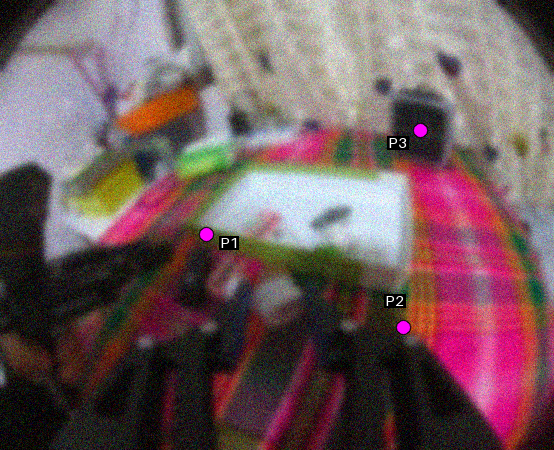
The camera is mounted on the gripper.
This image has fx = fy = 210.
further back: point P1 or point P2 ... point P1
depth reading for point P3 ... 25.9 cm
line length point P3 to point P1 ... 35.8 cm
